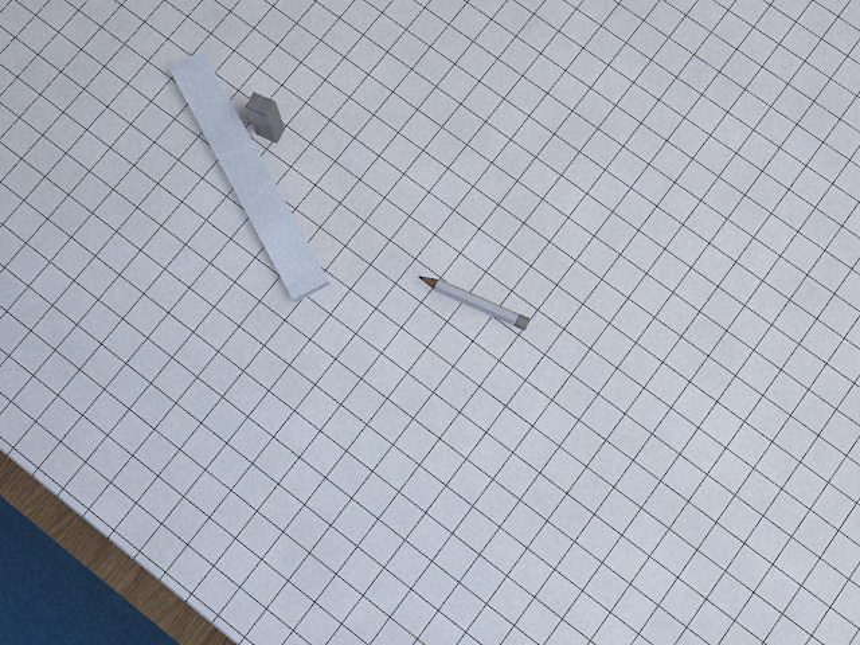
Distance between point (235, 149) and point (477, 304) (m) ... 0.237 m
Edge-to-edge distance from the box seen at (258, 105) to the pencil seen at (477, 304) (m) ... 0.166 m
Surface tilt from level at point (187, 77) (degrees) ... 0°
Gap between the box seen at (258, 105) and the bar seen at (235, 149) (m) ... 0.006 m
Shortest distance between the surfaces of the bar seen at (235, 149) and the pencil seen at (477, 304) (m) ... 0.072 m
